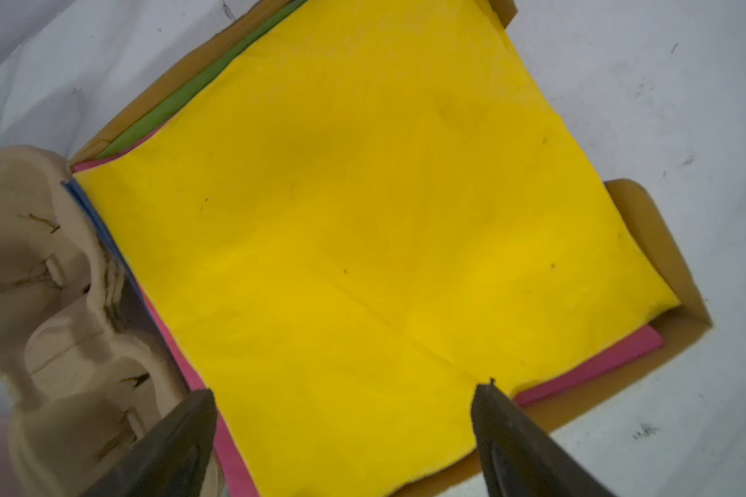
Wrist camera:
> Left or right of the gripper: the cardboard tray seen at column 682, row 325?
right
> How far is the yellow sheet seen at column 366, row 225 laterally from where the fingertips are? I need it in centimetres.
1 right
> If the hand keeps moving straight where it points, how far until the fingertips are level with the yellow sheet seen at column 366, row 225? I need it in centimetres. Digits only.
6
